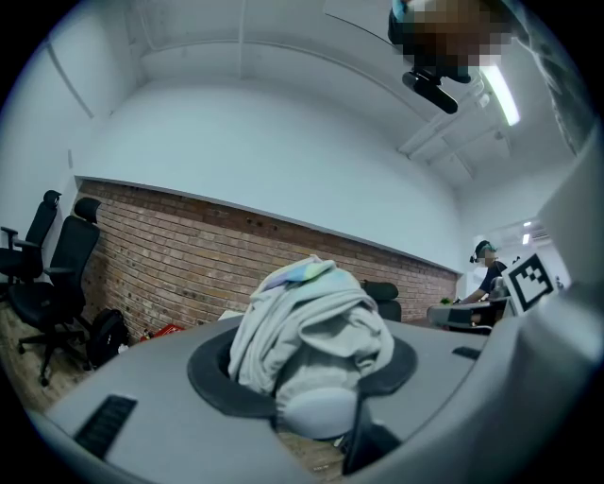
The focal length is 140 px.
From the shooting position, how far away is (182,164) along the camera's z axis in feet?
2.627

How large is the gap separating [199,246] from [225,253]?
7.80 inches

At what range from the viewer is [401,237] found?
1.233 m

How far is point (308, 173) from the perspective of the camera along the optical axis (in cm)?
105.7

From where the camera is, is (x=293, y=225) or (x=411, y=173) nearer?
(x=293, y=225)

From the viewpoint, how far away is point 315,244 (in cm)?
111.8

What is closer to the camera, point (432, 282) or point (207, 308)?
point (207, 308)

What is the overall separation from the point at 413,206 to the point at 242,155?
5.988 ft

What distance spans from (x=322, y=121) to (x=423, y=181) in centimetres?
162.0

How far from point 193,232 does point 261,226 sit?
0.505 metres

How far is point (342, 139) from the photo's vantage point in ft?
4.118

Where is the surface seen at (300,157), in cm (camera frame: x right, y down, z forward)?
(-1.7, -69.8, 107.0)

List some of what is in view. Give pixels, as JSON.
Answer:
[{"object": "bunched umbrella fabric", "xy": [307, 325]}]

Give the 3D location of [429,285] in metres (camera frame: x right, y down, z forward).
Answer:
(1.697, 0.566, 1.498)

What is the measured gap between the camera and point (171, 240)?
828 mm

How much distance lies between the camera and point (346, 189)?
1.132 m

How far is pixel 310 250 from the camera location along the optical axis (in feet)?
3.602
